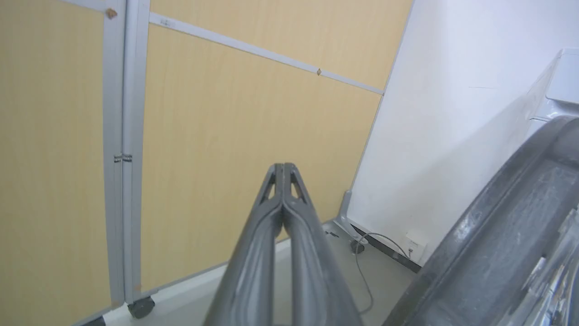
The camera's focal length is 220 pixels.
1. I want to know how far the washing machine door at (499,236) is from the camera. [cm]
14.3 cm.
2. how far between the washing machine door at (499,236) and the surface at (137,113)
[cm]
56.6 cm.
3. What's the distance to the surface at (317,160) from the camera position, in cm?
93.1 cm.
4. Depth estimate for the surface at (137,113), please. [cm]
44.9 cm.
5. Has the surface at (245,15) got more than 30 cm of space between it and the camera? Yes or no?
Yes.
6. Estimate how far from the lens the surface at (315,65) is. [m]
0.727 m.
